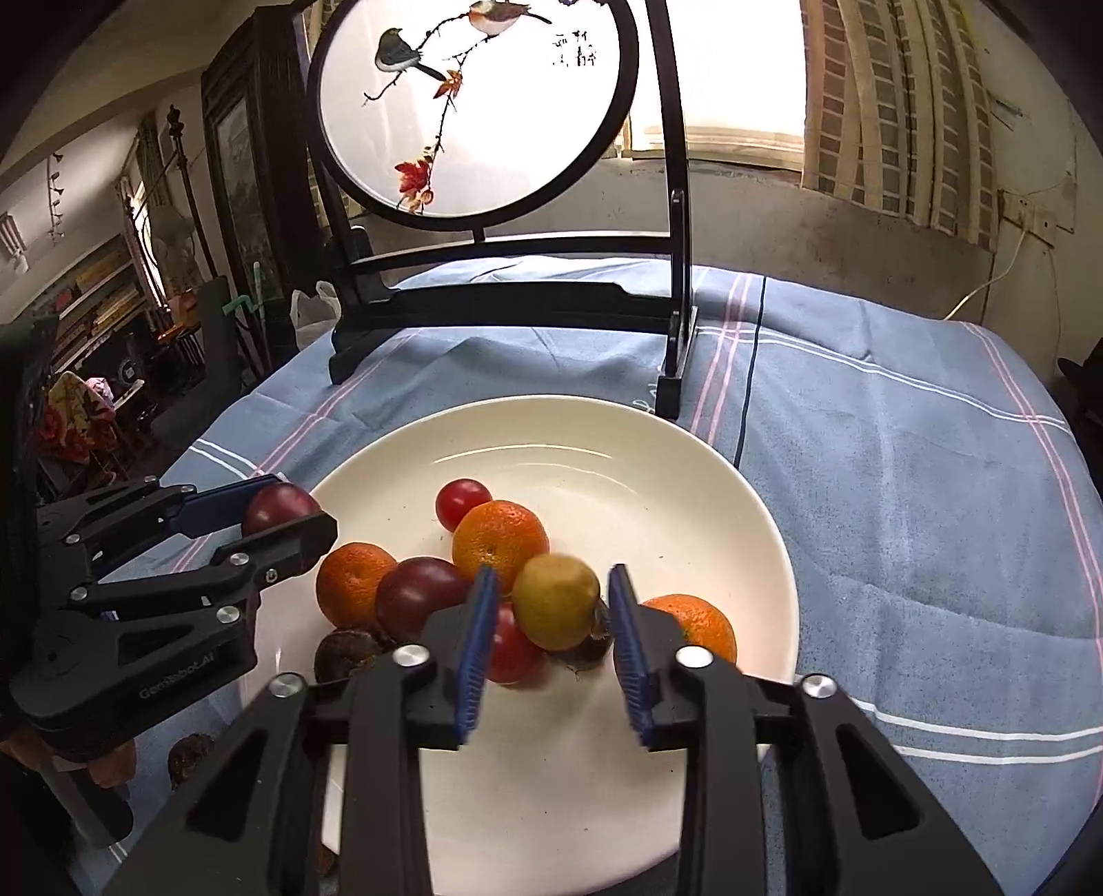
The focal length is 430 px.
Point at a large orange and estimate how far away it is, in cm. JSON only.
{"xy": [706, 626], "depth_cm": 13.0}
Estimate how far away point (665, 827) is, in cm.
9.3
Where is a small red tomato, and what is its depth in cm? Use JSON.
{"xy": [457, 495], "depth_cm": 20.8}
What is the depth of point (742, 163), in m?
0.67
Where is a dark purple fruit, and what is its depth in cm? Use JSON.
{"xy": [342, 651], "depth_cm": 14.6}
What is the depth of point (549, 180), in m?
0.27
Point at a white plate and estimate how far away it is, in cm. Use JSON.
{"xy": [553, 801], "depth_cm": 12.1}
